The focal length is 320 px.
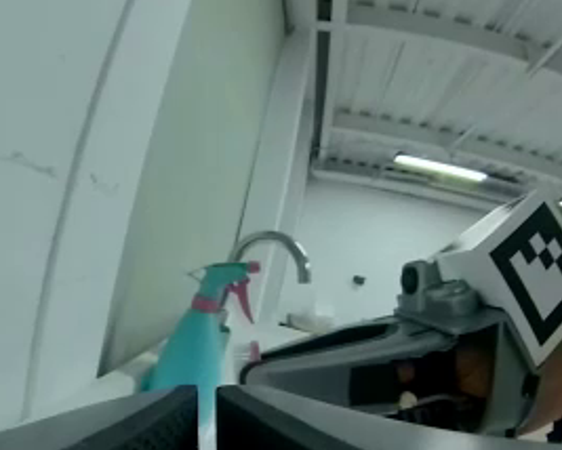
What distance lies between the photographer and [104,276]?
25.5 centimetres

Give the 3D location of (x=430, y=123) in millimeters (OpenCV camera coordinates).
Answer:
(1765, -1167, 3640)

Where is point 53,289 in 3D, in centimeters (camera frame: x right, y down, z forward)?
(-16.4, 4.8, 19.1)

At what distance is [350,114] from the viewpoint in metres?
3.775

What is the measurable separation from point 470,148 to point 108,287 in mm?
4277

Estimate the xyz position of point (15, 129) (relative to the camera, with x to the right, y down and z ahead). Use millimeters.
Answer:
(-150, -59, 139)

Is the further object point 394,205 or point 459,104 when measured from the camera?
point 394,205

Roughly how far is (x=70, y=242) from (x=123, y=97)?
0.132 m

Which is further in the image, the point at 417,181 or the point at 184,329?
the point at 417,181

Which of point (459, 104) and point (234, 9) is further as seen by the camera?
point (459, 104)

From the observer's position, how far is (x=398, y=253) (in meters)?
4.997

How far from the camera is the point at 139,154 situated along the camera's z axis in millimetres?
281

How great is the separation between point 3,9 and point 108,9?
0.328 ft

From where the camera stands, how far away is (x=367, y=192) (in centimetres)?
512.3

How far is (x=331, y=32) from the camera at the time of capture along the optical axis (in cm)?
219.7

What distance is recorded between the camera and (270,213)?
1885mm

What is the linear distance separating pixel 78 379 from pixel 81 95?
9.90 inches

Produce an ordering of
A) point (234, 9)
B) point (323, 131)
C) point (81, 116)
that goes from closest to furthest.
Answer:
point (81, 116), point (234, 9), point (323, 131)

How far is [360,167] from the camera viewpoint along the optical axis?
16.502 ft

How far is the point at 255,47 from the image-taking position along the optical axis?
4.586 ft

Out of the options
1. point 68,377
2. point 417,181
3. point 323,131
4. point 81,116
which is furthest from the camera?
point 417,181

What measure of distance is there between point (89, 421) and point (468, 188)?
210.44 inches

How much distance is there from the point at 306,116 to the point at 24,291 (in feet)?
10.352
